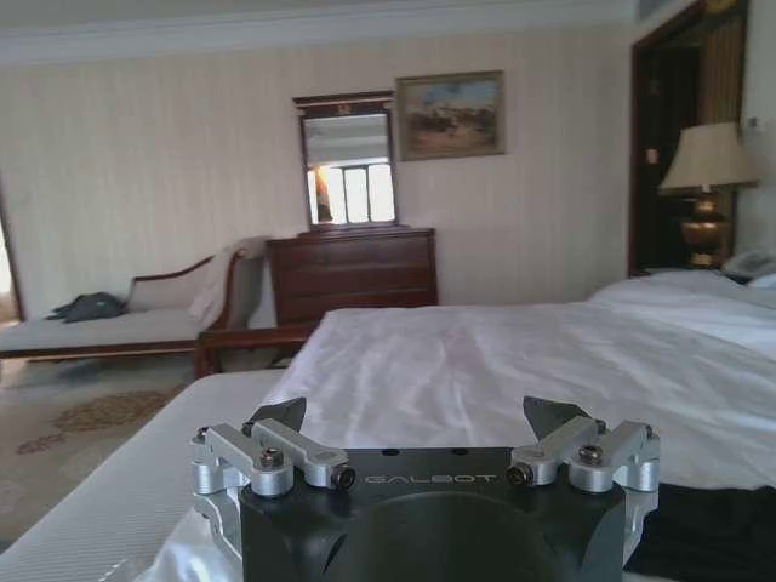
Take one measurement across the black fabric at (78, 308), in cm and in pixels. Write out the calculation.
Actual size ≈ 49.9 cm
Edges: (54, 311), (121, 303)
Size in pixels = √((121 − 54)² + (311 − 303)²) = 67 px
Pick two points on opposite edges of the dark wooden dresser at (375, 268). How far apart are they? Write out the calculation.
Actual size ≈ 112.3 cm
Edges: (273, 282), (434, 260)
Size in pixels = √((434 − 273)² + (282 − 260)²) = 162 px
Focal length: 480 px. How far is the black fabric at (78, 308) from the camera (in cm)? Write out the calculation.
Distance from the camera = focal length × actual size / size in pixels = 480 × 49.9 / 67 = 357.5 cm
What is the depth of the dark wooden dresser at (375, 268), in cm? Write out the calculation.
Distance from the camera = focal length × actual size / size in pixels = 480 × 112.3 / 162 = 332.7 cm
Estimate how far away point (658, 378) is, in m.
0.958
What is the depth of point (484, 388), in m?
0.977
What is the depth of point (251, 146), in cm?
360.1
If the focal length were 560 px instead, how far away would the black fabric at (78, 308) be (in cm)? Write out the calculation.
Distance from the camera = focal length × actual size / size in pixels = 560 × 49.9 / 67 = 417.1 cm
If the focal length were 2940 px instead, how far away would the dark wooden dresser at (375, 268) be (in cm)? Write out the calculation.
Distance from the camera = focal length × actual size / size in pixels = 2940 × 112.3 / 162 = 2038.0 cm
